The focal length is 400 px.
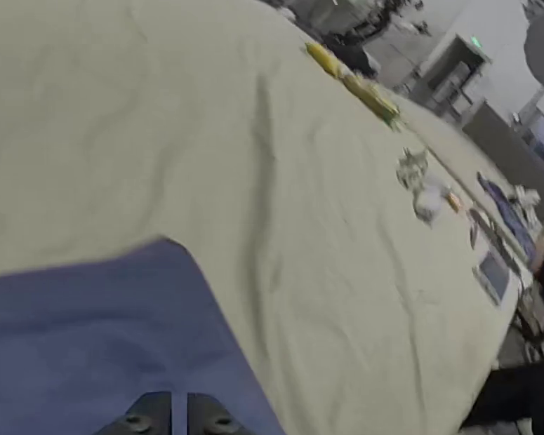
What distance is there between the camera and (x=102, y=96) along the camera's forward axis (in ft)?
1.065

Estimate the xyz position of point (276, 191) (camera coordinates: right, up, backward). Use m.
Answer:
(0.005, 0.026, -0.389)

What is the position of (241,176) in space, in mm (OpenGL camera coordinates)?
(-28, 38, -367)

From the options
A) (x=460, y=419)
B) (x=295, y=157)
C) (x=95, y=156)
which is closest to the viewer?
(x=95, y=156)

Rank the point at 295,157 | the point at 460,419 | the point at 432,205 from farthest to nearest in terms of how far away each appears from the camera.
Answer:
the point at 432,205, the point at 295,157, the point at 460,419

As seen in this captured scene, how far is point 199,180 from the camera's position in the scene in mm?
326

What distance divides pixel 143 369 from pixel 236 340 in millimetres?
92

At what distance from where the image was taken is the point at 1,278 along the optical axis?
0.166 metres

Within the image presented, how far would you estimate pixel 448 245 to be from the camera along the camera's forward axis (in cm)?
59.8

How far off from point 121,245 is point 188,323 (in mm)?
65

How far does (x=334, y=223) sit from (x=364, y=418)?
20.5 cm

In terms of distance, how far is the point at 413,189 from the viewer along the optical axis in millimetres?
658

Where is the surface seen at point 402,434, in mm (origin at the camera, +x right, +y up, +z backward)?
(109, -164, -273)

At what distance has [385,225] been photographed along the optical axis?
1.615ft

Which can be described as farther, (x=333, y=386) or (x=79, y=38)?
(x=79, y=38)

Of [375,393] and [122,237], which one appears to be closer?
[122,237]

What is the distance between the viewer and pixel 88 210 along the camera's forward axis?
23.3cm

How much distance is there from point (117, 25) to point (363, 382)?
1.612ft

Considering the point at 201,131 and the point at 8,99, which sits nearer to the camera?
the point at 8,99

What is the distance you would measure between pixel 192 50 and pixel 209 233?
34.6cm

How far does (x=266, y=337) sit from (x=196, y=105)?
26.5 cm

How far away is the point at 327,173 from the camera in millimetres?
489

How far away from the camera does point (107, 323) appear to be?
163mm
